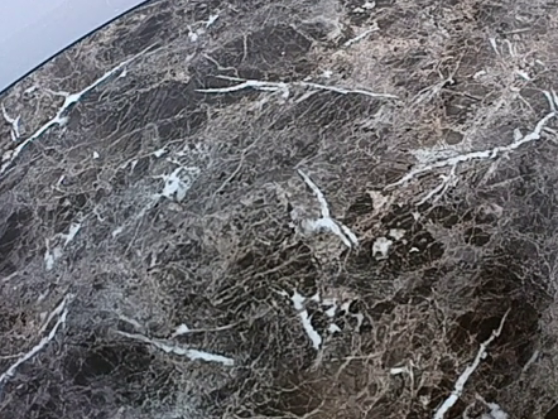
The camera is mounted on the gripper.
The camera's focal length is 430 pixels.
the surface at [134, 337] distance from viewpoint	27cm
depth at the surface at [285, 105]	35cm
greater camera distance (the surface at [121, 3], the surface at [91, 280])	the surface at [121, 3]
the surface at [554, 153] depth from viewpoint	30cm
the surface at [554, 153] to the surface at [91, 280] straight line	38cm
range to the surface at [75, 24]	43cm
